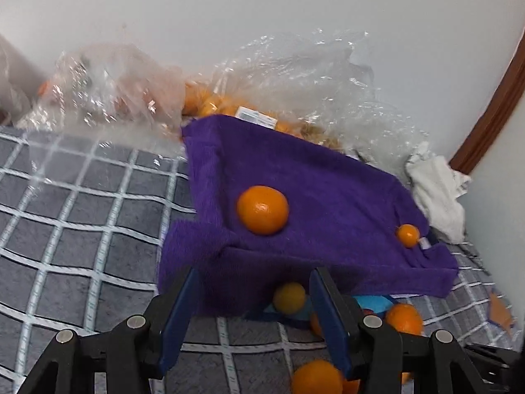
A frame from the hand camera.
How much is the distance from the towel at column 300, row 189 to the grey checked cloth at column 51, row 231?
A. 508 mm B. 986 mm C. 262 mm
C.
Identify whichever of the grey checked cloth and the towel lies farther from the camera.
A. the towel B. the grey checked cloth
A.
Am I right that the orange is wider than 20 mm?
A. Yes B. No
A.
